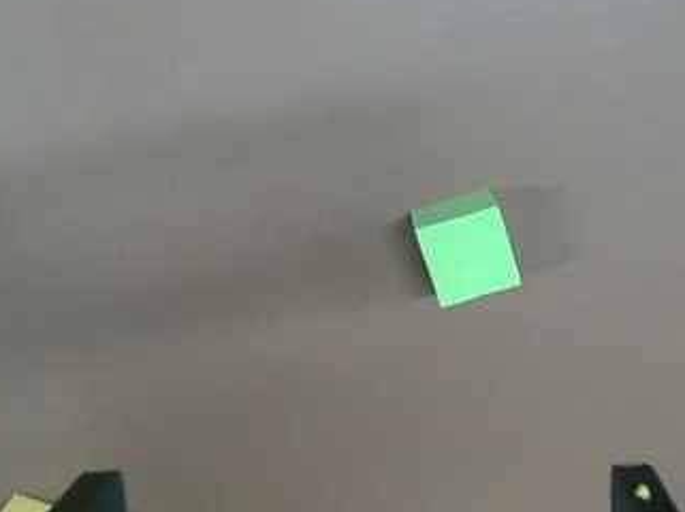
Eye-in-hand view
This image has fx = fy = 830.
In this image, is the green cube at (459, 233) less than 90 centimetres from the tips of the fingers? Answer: yes
